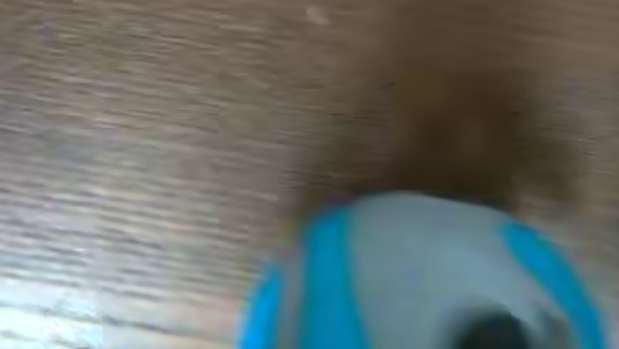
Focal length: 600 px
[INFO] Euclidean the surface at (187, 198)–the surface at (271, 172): 0.8 inches
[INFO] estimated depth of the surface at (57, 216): 5.6 inches
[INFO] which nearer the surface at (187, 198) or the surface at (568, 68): the surface at (568, 68)
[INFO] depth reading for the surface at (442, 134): 4.7 inches
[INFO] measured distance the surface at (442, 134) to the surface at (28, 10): 3.6 inches
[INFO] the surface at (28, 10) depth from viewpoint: 5.2 inches
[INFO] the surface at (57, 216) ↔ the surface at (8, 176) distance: 0.5 inches
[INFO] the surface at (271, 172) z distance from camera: 5.1 inches
